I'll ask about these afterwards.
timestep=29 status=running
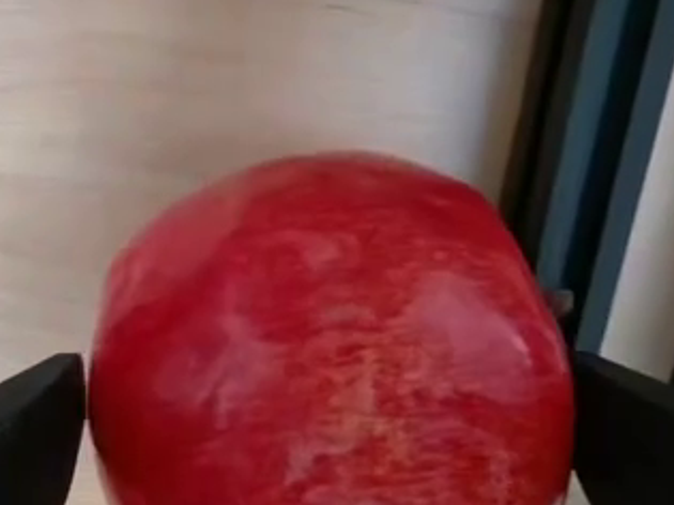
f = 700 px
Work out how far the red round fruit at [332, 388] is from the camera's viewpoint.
Around 8.3 cm.
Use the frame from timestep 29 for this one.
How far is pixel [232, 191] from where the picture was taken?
Around 9.6 cm.
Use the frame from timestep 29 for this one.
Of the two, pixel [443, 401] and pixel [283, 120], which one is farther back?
Pixel [283, 120].
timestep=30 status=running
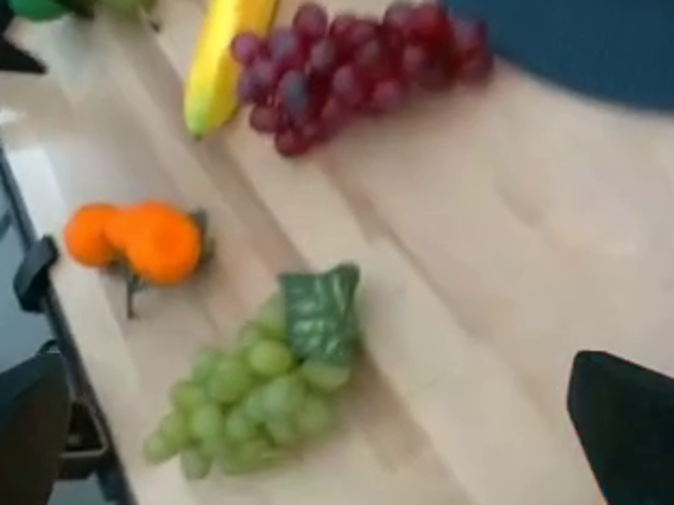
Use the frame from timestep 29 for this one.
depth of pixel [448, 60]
Around 15.3 cm.
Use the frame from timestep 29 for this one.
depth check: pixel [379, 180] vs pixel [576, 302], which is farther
Pixel [576, 302].
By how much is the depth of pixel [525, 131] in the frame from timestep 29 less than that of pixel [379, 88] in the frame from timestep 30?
17.9 cm.
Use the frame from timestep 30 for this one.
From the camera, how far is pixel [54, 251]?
Around 51.2 cm.
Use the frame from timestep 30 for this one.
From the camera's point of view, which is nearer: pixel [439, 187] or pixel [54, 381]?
Pixel [54, 381].
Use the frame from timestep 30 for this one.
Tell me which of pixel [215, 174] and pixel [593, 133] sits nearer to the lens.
Pixel [593, 133].
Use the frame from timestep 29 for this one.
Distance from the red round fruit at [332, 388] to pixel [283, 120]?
Around 7.9 cm.
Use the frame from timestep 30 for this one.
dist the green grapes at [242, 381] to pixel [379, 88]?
Around 15.3 cm.
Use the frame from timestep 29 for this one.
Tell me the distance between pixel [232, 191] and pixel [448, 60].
Around 7.6 cm.
